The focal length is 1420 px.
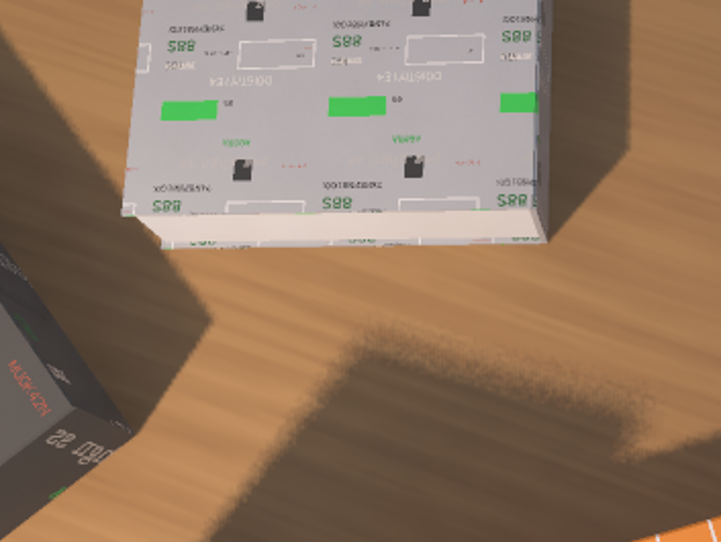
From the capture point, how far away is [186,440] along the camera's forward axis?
0.458 meters

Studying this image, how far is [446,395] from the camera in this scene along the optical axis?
1.451 feet

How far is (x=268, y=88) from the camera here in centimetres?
44.9

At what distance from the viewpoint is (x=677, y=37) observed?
0.459 metres

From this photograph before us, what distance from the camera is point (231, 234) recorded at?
466 millimetres

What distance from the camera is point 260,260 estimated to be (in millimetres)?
470
